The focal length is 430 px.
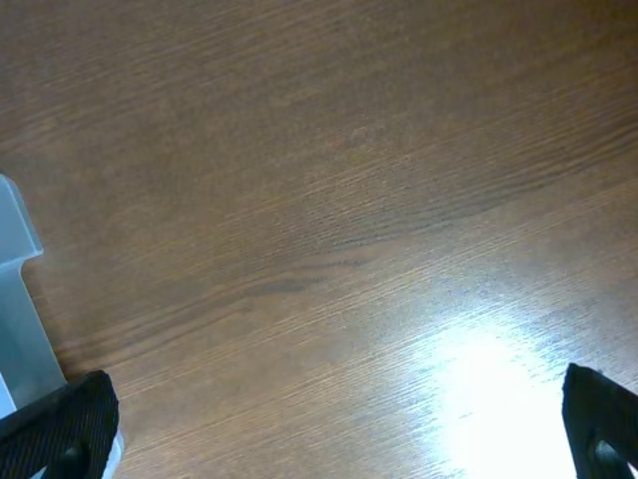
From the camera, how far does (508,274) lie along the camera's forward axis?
0.348 meters

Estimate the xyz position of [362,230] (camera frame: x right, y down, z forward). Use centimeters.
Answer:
(3.4, -0.7, 33.5)

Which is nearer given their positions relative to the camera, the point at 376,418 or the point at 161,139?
the point at 161,139

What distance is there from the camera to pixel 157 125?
0.318 metres

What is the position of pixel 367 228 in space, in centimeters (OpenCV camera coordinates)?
(3.8, -0.9, 33.6)

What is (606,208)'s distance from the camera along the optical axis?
35.2 centimetres

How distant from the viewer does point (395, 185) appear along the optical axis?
1.102 feet

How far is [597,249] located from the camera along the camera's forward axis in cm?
35.3

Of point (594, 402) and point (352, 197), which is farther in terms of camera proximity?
point (352, 197)

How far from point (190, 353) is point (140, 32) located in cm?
24.1

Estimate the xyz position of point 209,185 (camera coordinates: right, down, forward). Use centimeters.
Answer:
(-8.2, -4.0, 32.4)

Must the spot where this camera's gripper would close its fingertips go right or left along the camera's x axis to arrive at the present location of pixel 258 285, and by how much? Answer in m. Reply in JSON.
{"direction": "left", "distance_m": 0.046}

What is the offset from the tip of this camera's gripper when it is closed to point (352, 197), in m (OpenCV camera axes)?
(0.026, -0.067, 0.239)

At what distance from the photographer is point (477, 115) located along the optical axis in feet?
1.111

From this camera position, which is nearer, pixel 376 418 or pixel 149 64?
pixel 149 64

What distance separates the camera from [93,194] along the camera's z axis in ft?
1.038

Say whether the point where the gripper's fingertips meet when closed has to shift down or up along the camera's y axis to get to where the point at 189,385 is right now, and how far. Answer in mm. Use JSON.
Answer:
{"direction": "down", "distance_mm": 77}

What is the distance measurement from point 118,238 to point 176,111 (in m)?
0.104

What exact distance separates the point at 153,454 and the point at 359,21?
1.203 feet

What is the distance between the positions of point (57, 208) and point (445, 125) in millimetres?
299

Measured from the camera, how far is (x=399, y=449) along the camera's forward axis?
0.348 meters

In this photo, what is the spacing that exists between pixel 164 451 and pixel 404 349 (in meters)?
0.203

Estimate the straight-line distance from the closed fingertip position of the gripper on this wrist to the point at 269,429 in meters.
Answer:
0.271

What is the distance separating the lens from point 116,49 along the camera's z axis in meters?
0.313

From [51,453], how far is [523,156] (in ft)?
1.177
